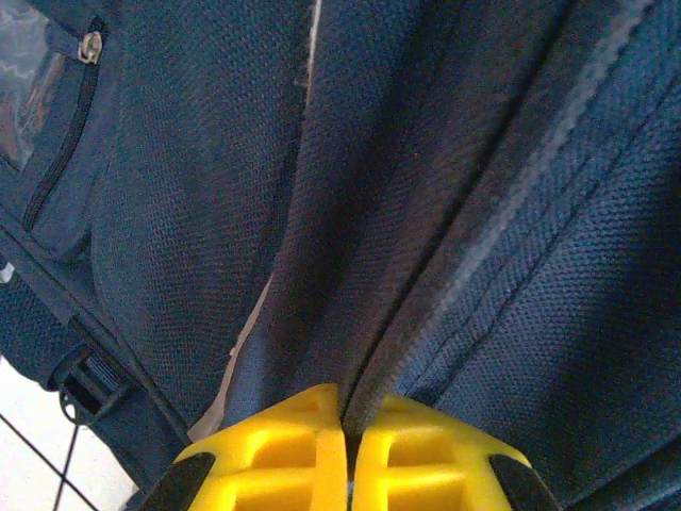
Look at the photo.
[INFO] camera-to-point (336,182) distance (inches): 3.7
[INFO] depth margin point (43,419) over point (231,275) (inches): 7.7
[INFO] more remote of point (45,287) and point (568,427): point (45,287)
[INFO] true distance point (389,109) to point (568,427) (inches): 3.3
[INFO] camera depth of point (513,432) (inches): 4.1
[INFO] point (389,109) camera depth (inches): 3.4
